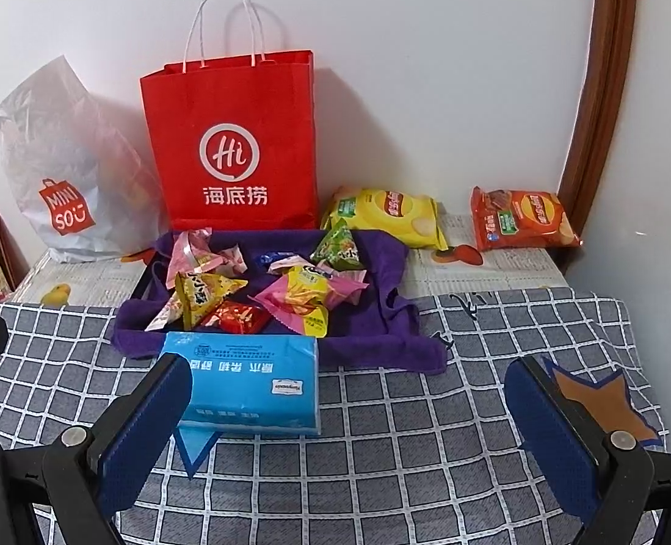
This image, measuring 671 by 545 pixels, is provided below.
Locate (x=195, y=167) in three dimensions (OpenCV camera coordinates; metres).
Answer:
(-0.195, -0.142, 0.480)

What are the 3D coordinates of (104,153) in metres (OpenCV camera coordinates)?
(-0.329, -0.163, 0.441)

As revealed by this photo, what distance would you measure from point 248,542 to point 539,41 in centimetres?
73.0

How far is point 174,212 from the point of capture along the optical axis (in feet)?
1.730

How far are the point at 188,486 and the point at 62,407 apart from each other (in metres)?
0.186

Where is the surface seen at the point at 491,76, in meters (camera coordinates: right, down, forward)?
(0.242, -0.304, 0.494)

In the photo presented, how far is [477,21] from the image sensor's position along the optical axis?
0.437m

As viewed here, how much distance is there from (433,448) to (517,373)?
0.264 meters

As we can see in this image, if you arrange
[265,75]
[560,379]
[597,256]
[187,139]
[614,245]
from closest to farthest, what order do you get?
[560,379] → [265,75] → [187,139] → [614,245] → [597,256]

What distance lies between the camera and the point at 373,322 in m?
0.430

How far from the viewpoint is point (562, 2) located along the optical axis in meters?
0.394

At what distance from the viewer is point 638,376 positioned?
1.232 feet

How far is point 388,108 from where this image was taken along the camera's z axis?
53.6cm

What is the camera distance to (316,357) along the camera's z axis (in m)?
0.340

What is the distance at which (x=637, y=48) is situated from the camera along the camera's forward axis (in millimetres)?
362

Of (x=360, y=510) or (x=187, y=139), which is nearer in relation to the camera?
(x=360, y=510)

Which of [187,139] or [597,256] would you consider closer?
[187,139]

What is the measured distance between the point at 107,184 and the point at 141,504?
16.18 inches

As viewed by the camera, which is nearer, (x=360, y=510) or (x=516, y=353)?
(x=360, y=510)

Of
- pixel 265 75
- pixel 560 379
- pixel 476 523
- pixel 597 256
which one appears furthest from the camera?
pixel 597 256

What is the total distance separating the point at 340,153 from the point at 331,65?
14.5 centimetres

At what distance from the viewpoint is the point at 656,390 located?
0.388m

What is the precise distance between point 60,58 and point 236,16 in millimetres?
266
